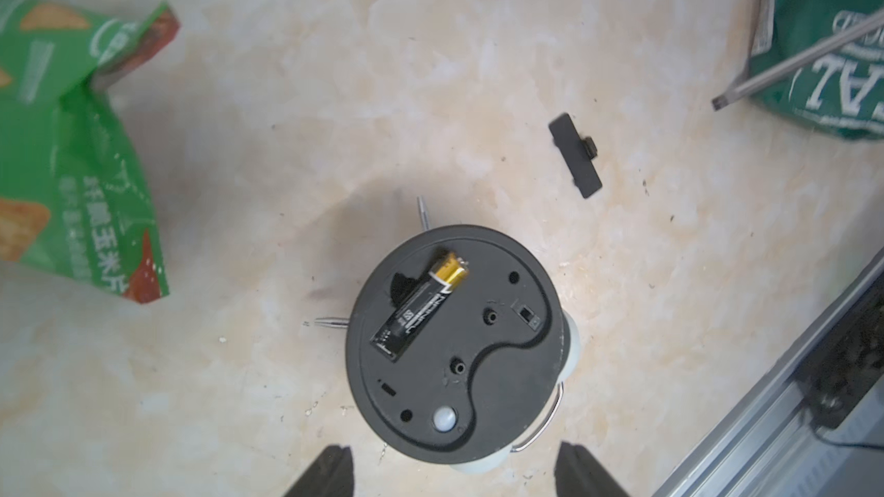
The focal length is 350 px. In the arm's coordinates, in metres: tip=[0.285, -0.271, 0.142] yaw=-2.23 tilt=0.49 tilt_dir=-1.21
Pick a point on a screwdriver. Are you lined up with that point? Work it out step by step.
Screwdriver: pixel (817, 50)
Where the gripper would land: (401, 359)
Error right in the image ≈ 0.301 m
Error up in the image ≈ 0.180 m
Image right, in the arm's axes = (cos(yaw), sin(yaw)) = (cos(-2.23), sin(-2.23)) = (-0.612, -0.790)
Image up, in the arm's axes = (-sin(yaw), cos(yaw)) = (0.790, -0.612)
Move = error right × image right + error up × image up = 0.301 × (-0.612, -0.790) + 0.180 × (0.790, -0.612) = (-0.042, -0.348) m
Goal = tip + move = (0.285, -0.271) + (-0.042, -0.348) = (0.243, -0.619) m
Length of the move = √((-0.042)² + (-0.348)²) = 0.351 m
Lined up (within 0.02 m)? 0.351 ≥ 0.02, so no
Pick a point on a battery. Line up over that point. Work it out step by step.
Battery: pixel (416, 309)
Where the gripper would land: (401, 359)
Error right in the image ≈ 0.007 m
Error up in the image ≈ 0.023 m
Image right, in the arm's axes = (cos(yaw), sin(yaw)) = (cos(-2.23), sin(-2.23)) = (-0.612, -0.790)
Image up, in the arm's axes = (-sin(yaw), cos(yaw)) = (0.790, -0.612)
Move = error right × image right + error up × image up = 0.007 × (-0.612, -0.790) + 0.023 × (0.790, -0.612) = (0.014, -0.020) m
Goal = tip + move = (0.285, -0.271) + (0.014, -0.020) = (0.299, -0.291) m
Length of the move = √(0.014² + (-0.020)²) = 0.024 m
Lined up before the move (within 0.02 m)? 0.024 ≥ 0.02, so no
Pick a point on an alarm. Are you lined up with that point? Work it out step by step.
Alarm: pixel (474, 359)
Where the gripper would land: (401, 359)
Error right in the image ≈ 0.037 m
Error up in the image ≈ -0.003 m
Image right, in the arm's axes = (cos(yaw), sin(yaw)) = (cos(-2.23), sin(-2.23)) = (-0.612, -0.790)
Image up, in the arm's axes = (-sin(yaw), cos(yaw)) = (0.790, -0.612)
Move = error right × image right + error up × image up = 0.037 × (-0.612, -0.790) + (-0.003) × (0.790, -0.612) = (-0.025, -0.027) m
Goal = tip + move = (0.285, -0.271) + (-0.025, -0.027) = (0.260, -0.298) m
Length of the move = √((-0.025)² + (-0.027)²) = 0.037 m
Lined up (within 0.02 m)? 0.037 ≥ 0.02, so no
